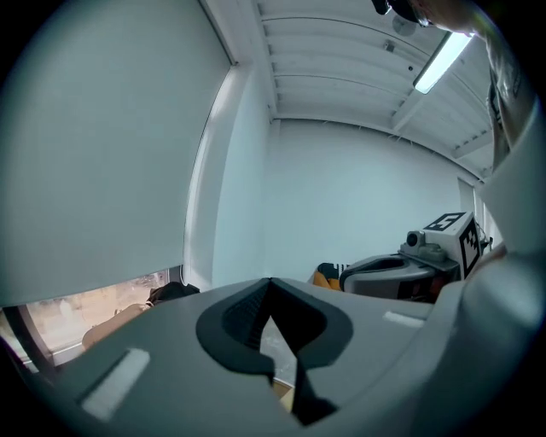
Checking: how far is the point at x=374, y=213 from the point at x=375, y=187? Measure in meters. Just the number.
0.34
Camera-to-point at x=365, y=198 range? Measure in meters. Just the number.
1.37
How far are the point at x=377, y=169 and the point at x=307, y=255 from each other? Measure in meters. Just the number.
1.46
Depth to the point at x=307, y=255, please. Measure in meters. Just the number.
1.43
